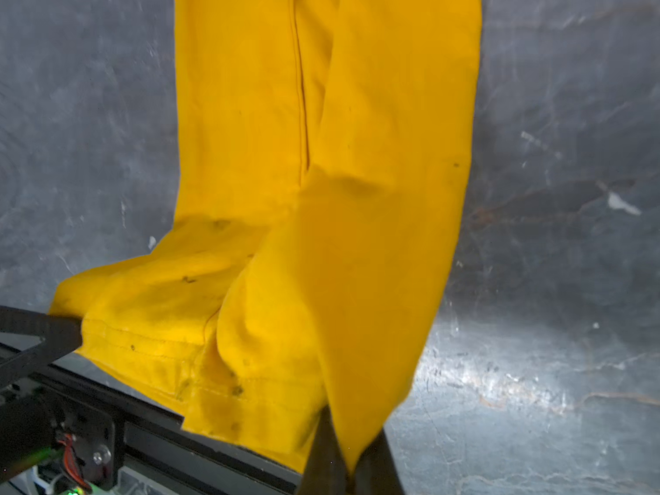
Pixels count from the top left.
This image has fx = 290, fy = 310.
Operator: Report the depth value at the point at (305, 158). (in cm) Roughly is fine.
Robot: 19
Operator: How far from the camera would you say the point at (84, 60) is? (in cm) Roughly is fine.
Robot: 30
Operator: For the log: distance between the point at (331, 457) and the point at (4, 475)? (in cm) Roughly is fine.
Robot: 38
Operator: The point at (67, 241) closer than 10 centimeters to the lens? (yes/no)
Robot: no
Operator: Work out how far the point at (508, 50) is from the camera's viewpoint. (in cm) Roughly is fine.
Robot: 16
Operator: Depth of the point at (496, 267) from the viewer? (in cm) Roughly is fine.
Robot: 16
